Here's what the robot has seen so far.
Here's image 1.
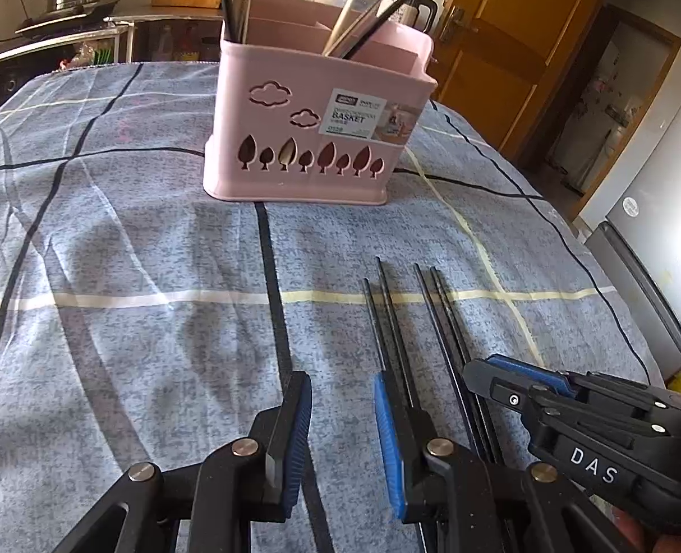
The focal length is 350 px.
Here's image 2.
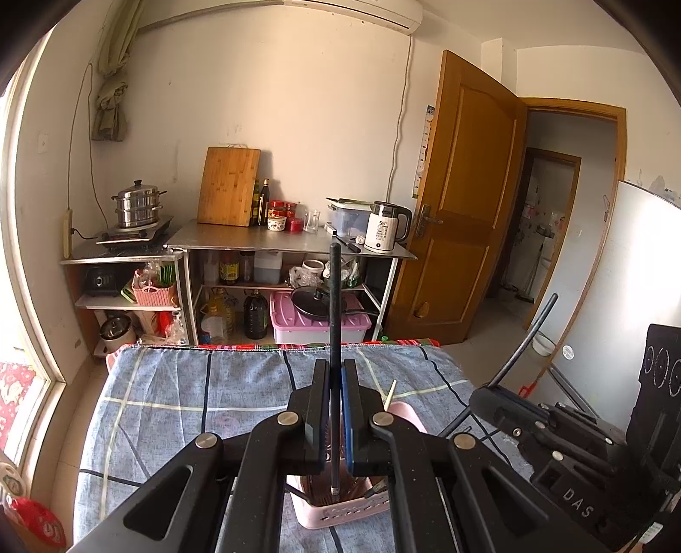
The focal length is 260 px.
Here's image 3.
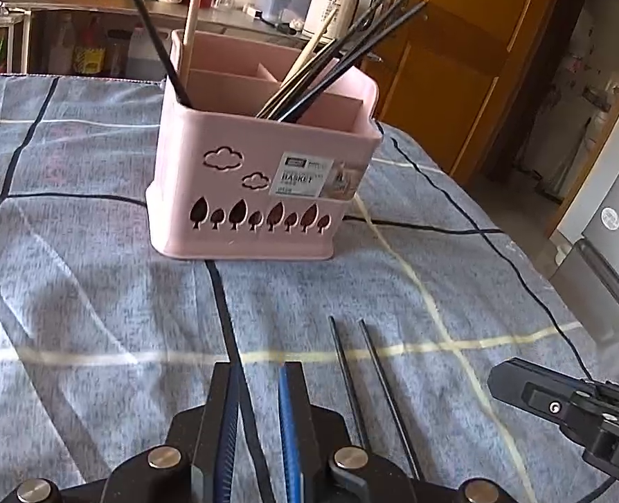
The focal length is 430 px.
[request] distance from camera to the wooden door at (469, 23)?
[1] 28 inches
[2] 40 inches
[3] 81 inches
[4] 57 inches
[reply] [4] 57 inches
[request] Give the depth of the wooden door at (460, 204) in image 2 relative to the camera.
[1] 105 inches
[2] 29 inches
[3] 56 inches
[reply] [3] 56 inches
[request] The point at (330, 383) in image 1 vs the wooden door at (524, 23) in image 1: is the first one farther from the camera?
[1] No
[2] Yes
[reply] [1] No
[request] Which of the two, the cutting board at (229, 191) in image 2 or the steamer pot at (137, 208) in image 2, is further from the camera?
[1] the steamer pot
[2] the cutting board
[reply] [2] the cutting board
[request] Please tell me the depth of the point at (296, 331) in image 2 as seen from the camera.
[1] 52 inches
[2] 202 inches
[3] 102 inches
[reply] [1] 52 inches
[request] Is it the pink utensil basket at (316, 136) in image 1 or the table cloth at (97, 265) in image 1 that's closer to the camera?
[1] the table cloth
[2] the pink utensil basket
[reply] [1] the table cloth
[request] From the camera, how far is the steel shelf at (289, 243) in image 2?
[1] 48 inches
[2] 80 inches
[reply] [1] 48 inches
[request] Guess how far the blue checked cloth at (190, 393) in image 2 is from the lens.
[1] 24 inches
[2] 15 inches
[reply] [2] 15 inches
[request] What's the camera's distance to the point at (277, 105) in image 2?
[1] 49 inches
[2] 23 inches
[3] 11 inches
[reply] [1] 49 inches
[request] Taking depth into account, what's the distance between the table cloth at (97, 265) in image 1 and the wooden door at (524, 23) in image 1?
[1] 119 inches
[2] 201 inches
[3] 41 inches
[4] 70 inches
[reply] [4] 70 inches
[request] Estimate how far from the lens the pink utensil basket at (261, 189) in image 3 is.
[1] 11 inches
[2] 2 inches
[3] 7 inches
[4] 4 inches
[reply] [1] 11 inches
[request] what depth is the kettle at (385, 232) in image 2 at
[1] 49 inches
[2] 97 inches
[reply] [1] 49 inches
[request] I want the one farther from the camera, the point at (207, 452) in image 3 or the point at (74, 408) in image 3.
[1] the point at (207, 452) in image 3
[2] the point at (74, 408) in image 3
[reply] [2] the point at (74, 408) in image 3
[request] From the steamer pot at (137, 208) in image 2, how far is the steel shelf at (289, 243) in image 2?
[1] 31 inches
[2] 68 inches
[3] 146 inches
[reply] [1] 31 inches
